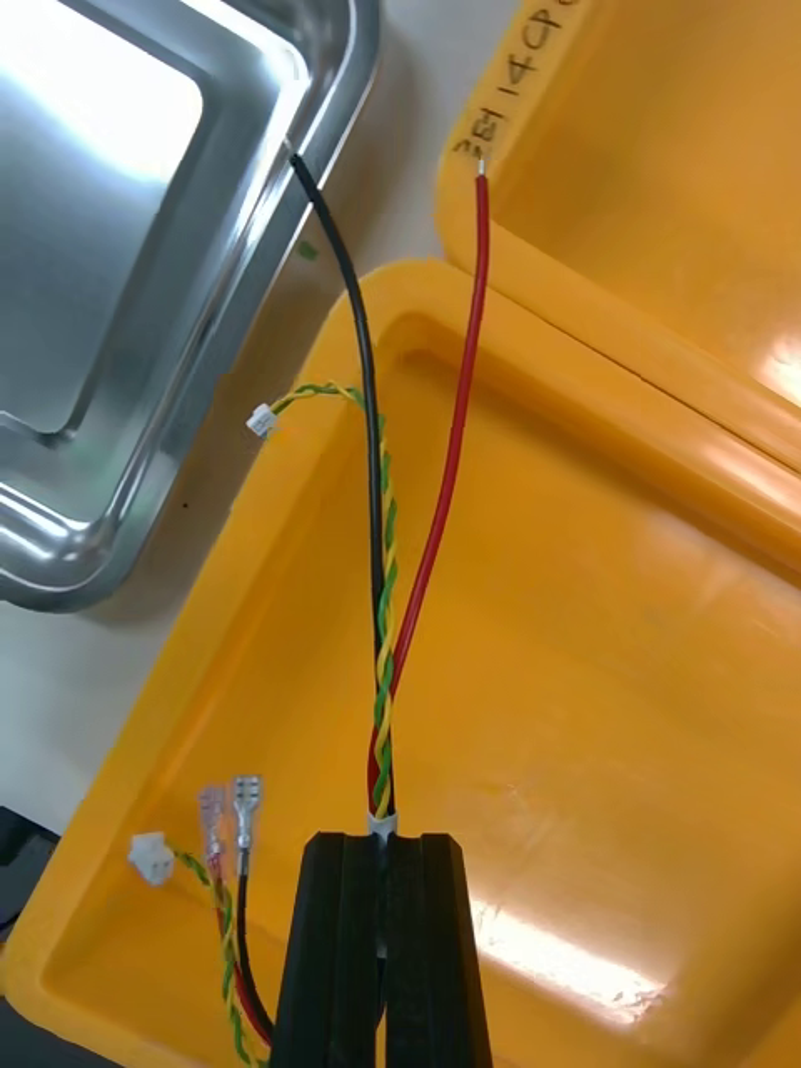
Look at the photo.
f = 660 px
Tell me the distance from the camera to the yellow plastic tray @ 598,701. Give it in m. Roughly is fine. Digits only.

0.28

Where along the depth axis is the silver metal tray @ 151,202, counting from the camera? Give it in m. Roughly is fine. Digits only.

0.25

